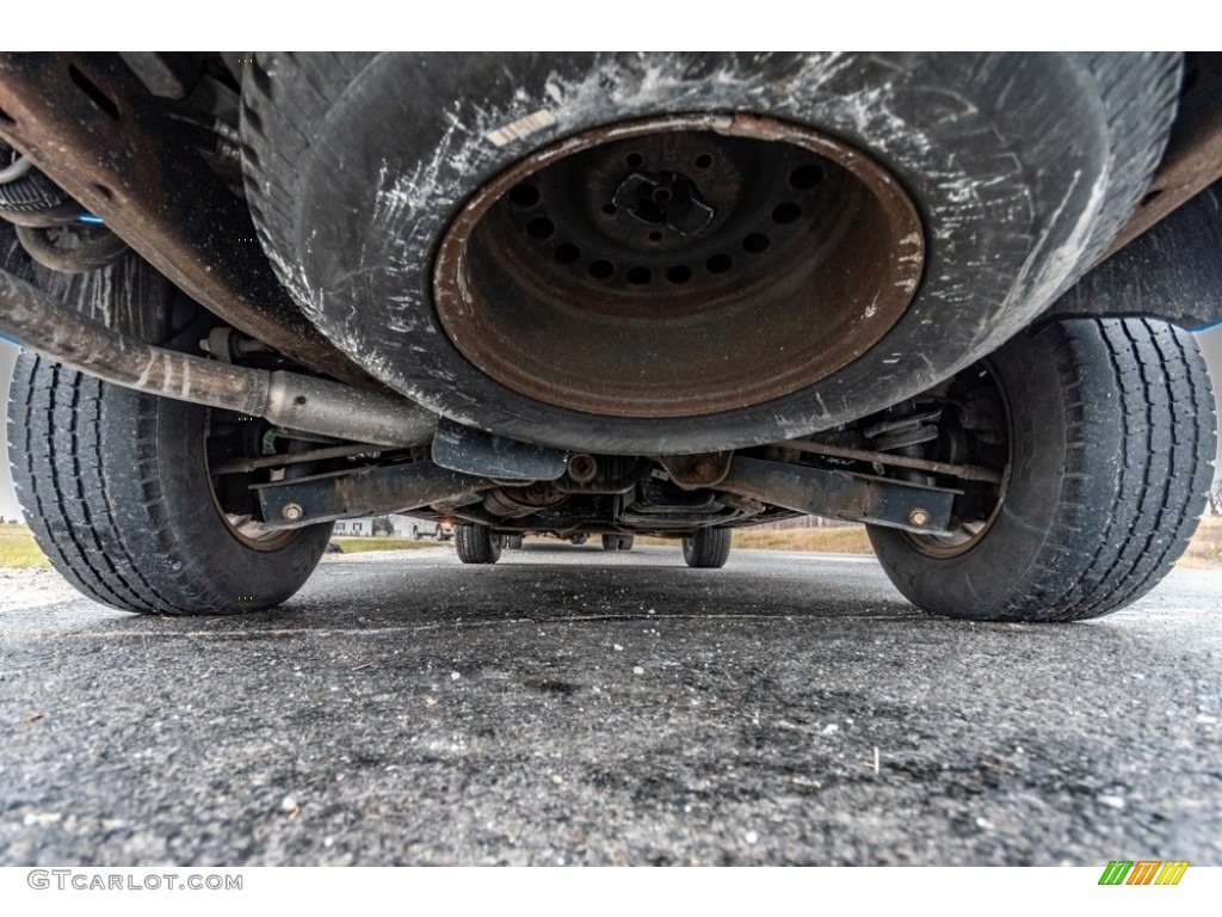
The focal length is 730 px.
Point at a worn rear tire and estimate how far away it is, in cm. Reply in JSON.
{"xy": [1080, 478], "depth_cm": 119.4}
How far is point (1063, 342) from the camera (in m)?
1.206
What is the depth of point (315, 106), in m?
0.608
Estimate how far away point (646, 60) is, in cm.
56.6
